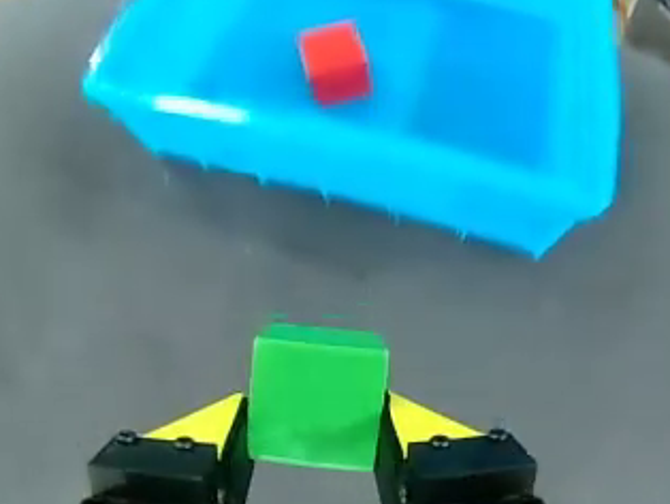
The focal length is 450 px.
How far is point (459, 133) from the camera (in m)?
0.218
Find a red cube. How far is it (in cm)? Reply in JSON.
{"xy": [336, 63], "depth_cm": 20.5}
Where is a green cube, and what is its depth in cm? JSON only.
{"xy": [316, 396], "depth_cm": 10.0}
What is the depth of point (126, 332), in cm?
21.3
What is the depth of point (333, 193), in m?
0.212
